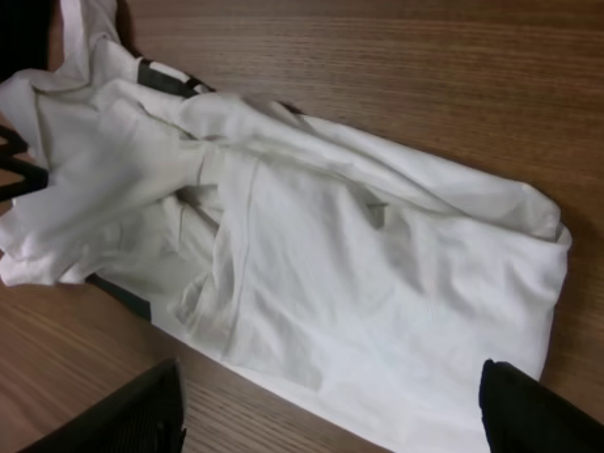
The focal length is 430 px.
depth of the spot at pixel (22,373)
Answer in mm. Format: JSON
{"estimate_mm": 469}

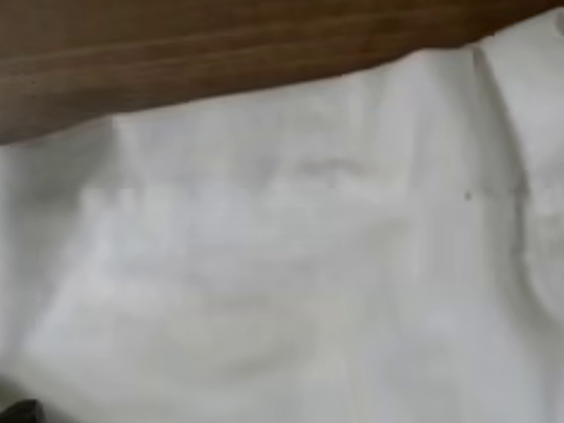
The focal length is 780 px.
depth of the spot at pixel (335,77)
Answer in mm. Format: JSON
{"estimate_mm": 199}

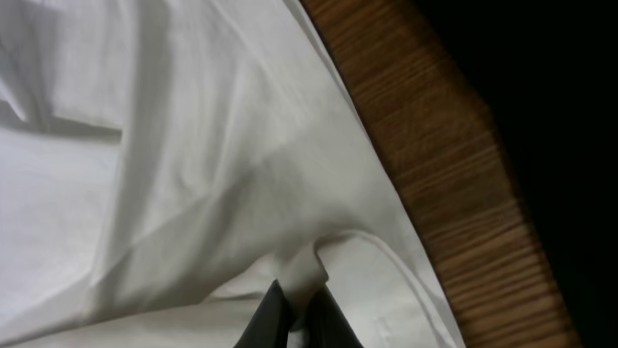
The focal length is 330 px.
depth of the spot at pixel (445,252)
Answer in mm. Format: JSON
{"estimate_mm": 150}

